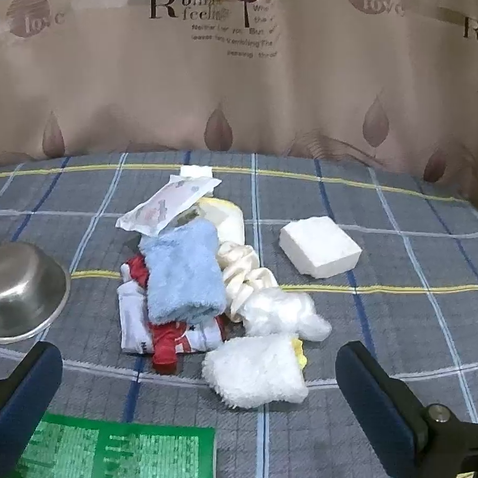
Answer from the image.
The estimated width of the light blue towel is 2.4 inches.
Lengthwise, the light blue towel comes in at around 3.5 inches.
Of the two, the steel bowl at 17,285 and the white foam block at 317,247, the farther is the white foam block.
The fluffy white cloth at 249,371 lies at roughly 8.5 inches from the camera.
